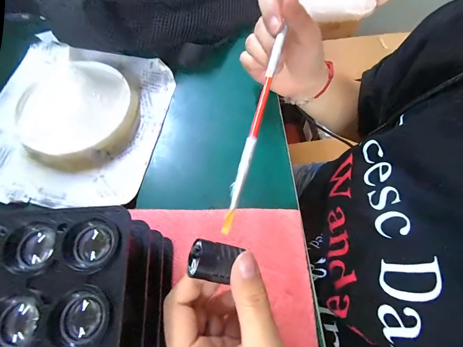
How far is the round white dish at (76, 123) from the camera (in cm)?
27.5
